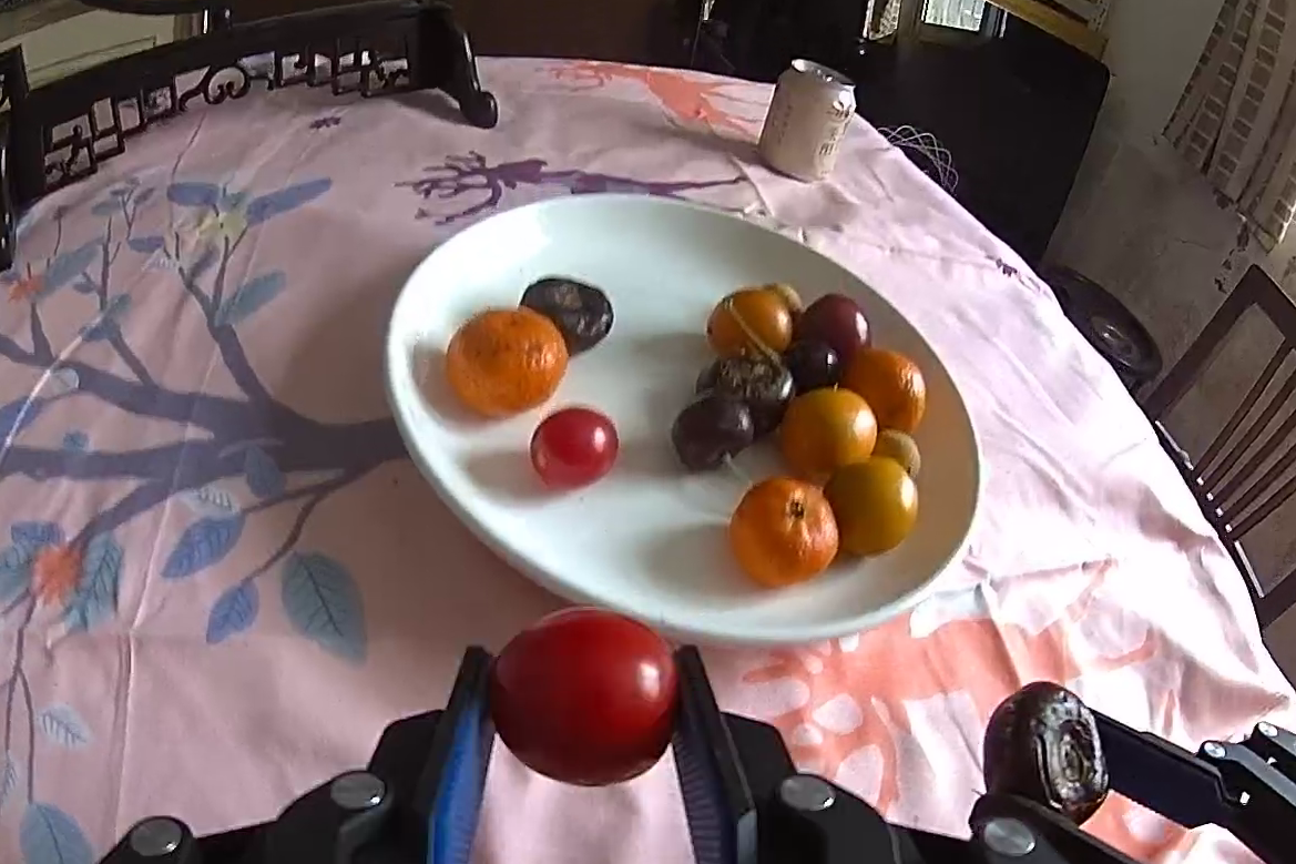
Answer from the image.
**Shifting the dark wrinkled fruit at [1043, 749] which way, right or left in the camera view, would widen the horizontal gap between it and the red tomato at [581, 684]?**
right

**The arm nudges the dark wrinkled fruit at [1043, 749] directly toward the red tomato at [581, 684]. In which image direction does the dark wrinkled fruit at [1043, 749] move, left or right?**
left

